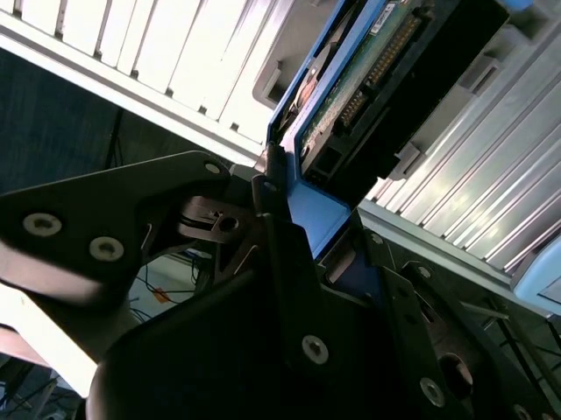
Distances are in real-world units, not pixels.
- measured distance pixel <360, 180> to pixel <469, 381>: 7.0 cm
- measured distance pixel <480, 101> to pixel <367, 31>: 31.3 cm
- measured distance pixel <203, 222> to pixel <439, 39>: 8.8 cm
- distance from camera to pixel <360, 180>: 12.6 cm
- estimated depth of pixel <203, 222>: 10.7 cm
